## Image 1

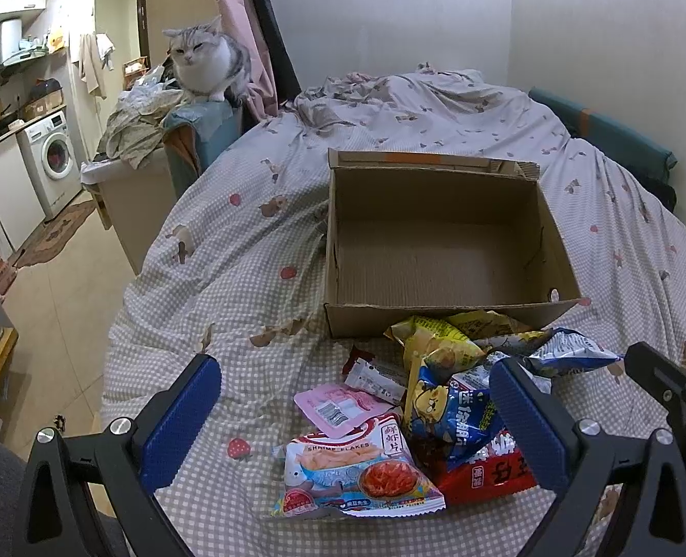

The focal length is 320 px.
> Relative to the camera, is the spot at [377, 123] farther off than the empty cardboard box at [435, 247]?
yes
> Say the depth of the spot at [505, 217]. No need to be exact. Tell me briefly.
I'd estimate 427 millimeters.
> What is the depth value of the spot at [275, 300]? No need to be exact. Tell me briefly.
The spot at [275, 300] sits about 398 millimeters away.
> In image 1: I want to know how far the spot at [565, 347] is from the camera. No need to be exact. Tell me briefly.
Looks like 241 millimeters.
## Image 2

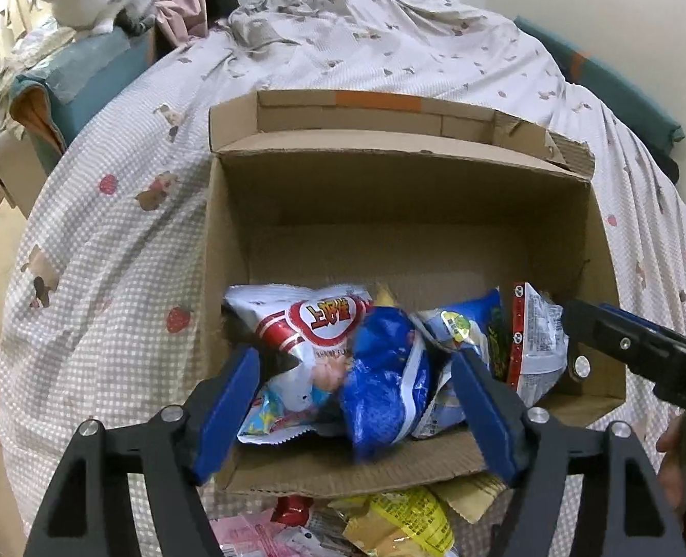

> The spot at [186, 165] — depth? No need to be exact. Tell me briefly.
Approximately 297 millimeters.
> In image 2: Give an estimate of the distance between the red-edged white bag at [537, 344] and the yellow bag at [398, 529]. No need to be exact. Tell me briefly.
Approximately 149 millimeters.
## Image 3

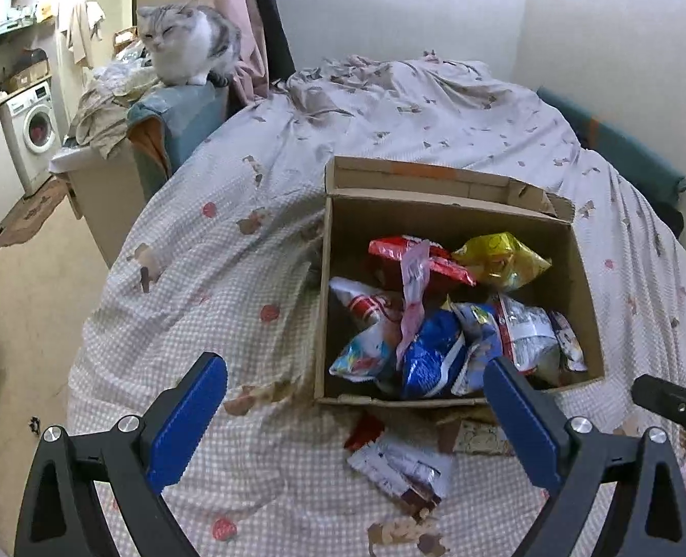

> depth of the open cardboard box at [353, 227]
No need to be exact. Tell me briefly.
I'd say 327 millimeters.
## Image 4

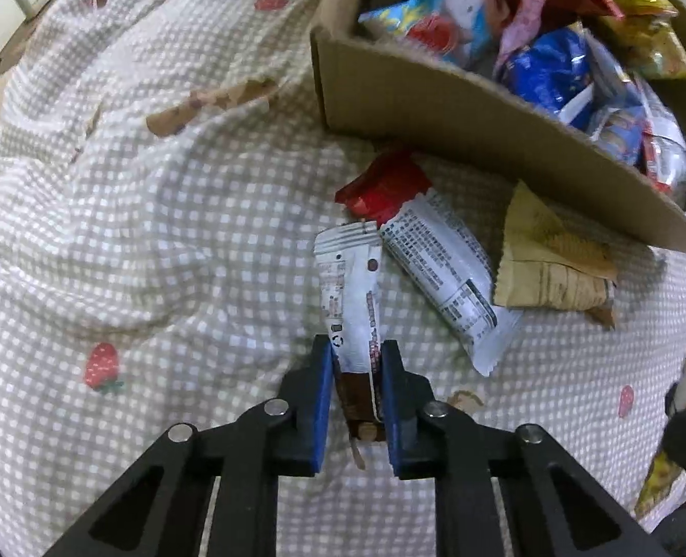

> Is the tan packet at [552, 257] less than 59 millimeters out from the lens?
no
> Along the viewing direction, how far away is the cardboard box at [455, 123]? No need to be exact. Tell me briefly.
96 millimeters, roughly.
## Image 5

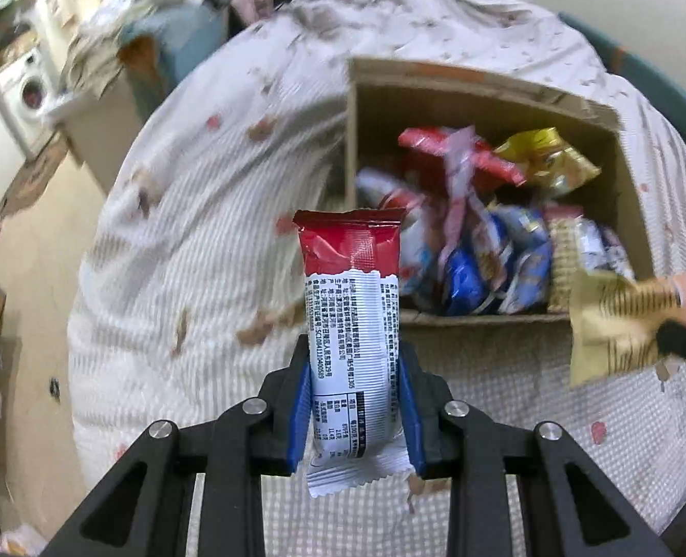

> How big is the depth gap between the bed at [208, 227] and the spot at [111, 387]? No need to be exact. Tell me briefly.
Estimated 98 millimeters.
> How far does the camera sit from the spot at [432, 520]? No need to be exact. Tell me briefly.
Roughly 175 millimeters.
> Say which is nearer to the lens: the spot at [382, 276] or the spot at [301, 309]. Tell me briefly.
The spot at [382, 276], I think.
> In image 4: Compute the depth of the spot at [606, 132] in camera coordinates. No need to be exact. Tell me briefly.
107 millimeters, roughly.
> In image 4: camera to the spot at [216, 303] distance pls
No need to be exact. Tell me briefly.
Maybe 117 millimeters.
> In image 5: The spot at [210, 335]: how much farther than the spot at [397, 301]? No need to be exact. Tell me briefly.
136 millimeters farther.
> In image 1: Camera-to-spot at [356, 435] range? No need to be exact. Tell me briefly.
That's 229 millimeters.
